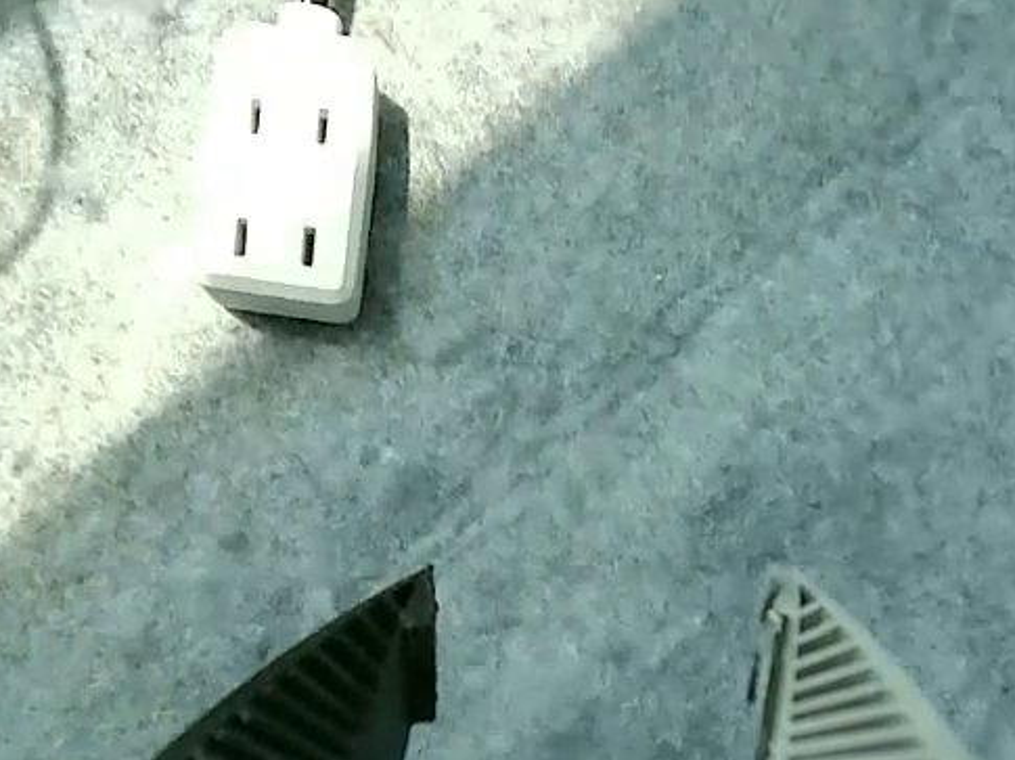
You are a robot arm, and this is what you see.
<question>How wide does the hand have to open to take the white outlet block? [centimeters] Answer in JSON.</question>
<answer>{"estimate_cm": 3.0}</answer>
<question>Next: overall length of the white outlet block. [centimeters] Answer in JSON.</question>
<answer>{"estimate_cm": 5.9}</answer>
